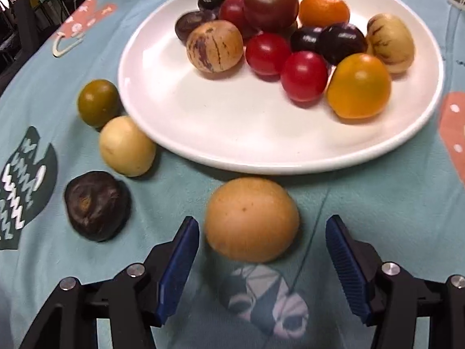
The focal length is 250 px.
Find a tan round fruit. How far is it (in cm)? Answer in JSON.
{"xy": [253, 219], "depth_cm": 10.6}
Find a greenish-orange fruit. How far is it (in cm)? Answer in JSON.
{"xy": [99, 102], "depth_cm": 15.7}
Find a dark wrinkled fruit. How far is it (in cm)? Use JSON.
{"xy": [97, 205], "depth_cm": 11.9}
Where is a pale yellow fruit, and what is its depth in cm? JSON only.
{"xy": [127, 146], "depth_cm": 12.8}
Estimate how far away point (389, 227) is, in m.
0.122
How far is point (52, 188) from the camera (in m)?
0.144
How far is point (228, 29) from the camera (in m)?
0.158
